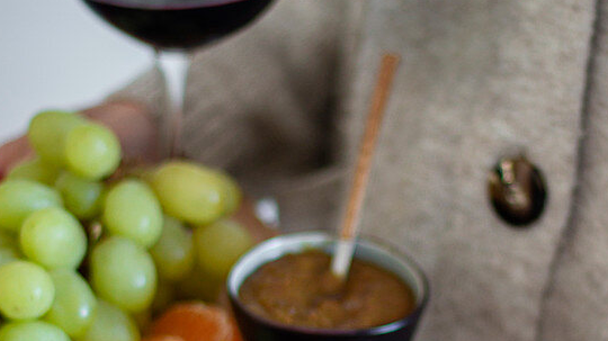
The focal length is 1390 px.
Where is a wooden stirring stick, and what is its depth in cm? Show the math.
Pixel: (363, 168)
Edge pixels: (338, 279), (387, 51)
Size in pixels = sqrt((387 - 338)**2 + (279 - 51)**2) = 233 px
True size ~ 10.6 cm
Distance from the camera = focal length * true size / size in pixels = 1390 * 10.6 / 233 = 63.2 cm
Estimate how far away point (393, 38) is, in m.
0.685
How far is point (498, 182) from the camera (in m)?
0.637
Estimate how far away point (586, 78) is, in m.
0.599
